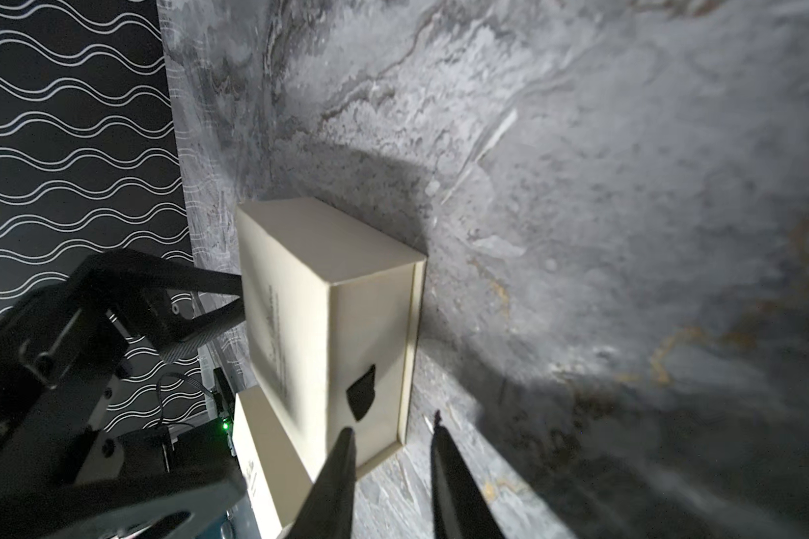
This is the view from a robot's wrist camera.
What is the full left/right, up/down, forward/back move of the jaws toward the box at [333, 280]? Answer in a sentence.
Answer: The three-part move needed to put the fingertips on the box at [333, 280] is 1.7 cm to the left, 4.5 cm up and 1.1 cm forward.
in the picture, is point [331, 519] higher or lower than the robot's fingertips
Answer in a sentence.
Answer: In the picture, point [331, 519] appears lower than the robot's fingertips.
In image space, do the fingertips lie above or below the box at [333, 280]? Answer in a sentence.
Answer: In the image, the fingertips are below the box at [333, 280].
